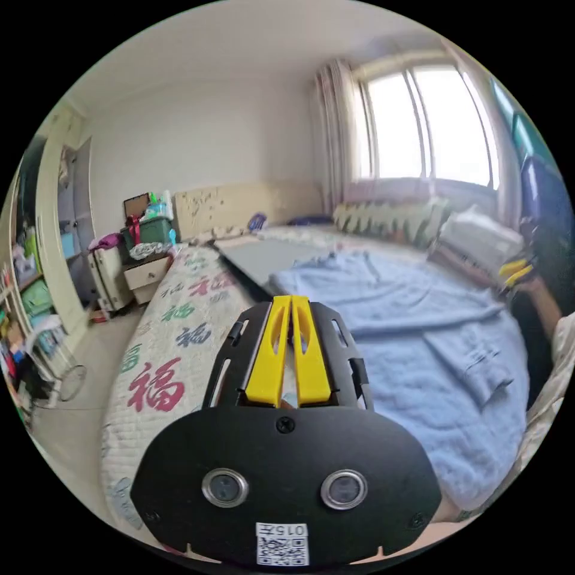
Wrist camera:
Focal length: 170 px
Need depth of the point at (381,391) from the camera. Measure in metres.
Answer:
Close to 0.161 m.
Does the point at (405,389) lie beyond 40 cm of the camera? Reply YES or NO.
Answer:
NO
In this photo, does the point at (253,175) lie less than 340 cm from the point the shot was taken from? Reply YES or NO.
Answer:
YES
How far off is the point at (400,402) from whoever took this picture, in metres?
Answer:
The depth is 0.138 m.
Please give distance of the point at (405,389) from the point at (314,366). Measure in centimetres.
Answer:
That's roughly 17.0 cm.
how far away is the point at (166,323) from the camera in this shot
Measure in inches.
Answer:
Looks like 13.9 in.
